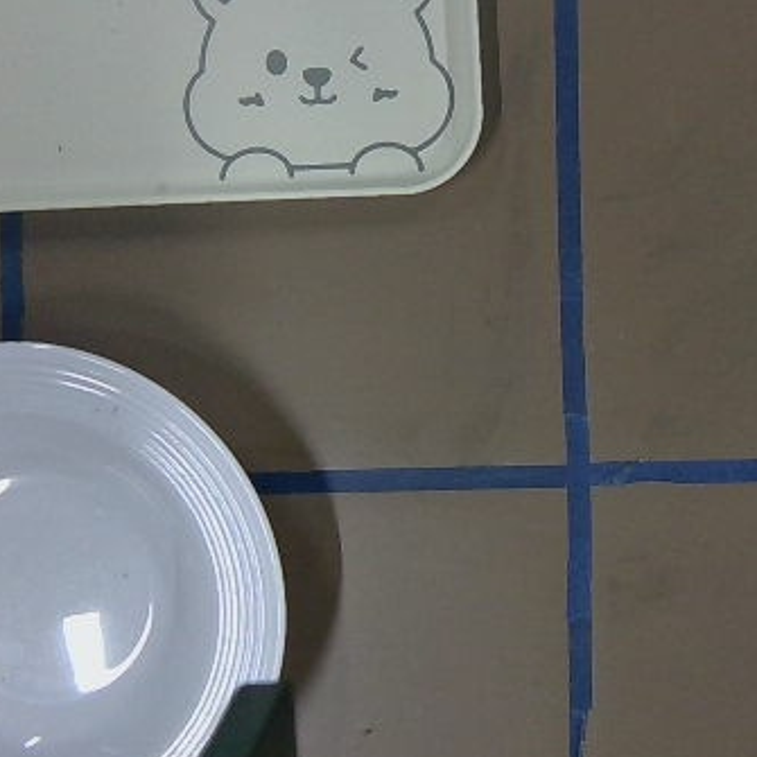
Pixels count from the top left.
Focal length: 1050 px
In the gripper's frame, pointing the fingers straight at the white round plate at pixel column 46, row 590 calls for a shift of 22.2 centimeters left and 9.1 centimeters down.
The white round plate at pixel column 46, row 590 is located 37.2 centimeters from the end effector's fingertips.
